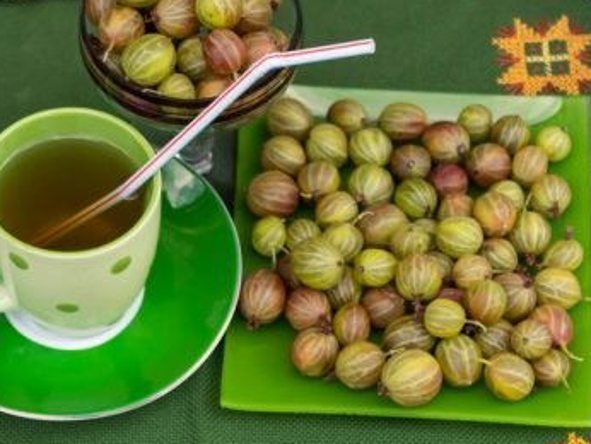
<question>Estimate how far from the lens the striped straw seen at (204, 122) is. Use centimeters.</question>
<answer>81.7 centimeters.</answer>
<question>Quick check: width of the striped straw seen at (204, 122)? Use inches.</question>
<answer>0.2 inches.</answer>
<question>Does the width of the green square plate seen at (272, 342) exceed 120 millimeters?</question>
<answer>Yes.</answer>
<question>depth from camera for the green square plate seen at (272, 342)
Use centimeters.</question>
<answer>90.6 centimeters.</answer>
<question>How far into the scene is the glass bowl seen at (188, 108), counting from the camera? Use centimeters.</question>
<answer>84.6 centimeters.</answer>
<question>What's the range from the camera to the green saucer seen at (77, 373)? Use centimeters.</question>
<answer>88.4 centimeters.</answer>
